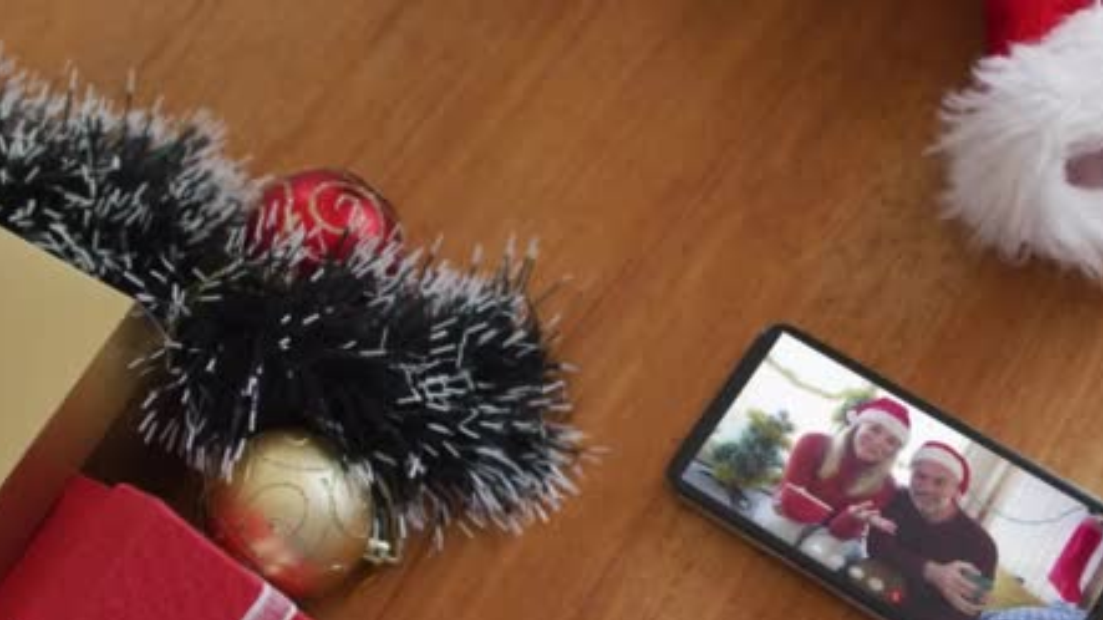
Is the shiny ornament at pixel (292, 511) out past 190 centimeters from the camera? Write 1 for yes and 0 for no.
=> 0
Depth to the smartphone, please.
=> 80.5 centimeters.
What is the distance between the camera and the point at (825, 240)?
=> 84.0 centimeters.
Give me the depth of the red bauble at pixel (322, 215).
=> 78.7 centimeters.
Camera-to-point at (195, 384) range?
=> 75.1 centimeters.
